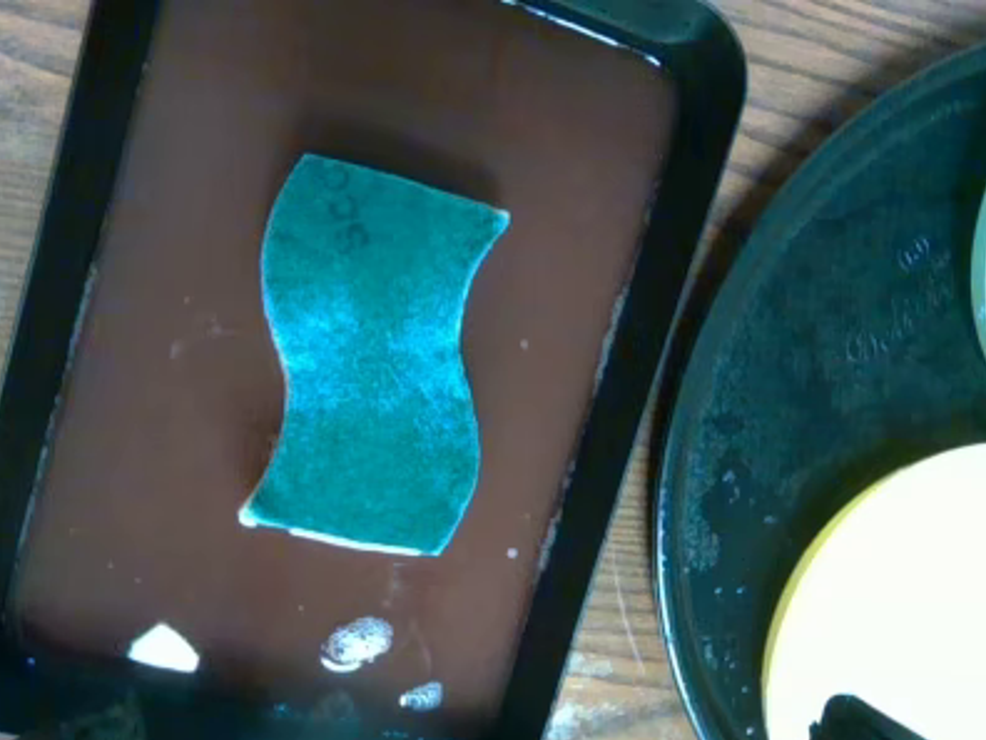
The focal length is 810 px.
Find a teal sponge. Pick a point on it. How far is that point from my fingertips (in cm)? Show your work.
Where the fingertips would meet: at (468, 735), depth ~ 9.5 cm
Teal sponge: at (374, 350), depth ~ 25.4 cm
Forward = object depth - fingertip depth = 25.4 - 9.5 = 15.9 cm
Right of the fingertips ~ -3.1 cm
Down from the fingertips ~ -6.5 cm
Straight-line distance = sqrt(forward**2 + right**2 + down**2) = sqrt(15.9**2 + (-3.1)**2 + (-6.5)**2) = 17.5 cm
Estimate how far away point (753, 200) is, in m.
0.294
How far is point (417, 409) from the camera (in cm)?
25.8
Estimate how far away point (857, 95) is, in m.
0.297
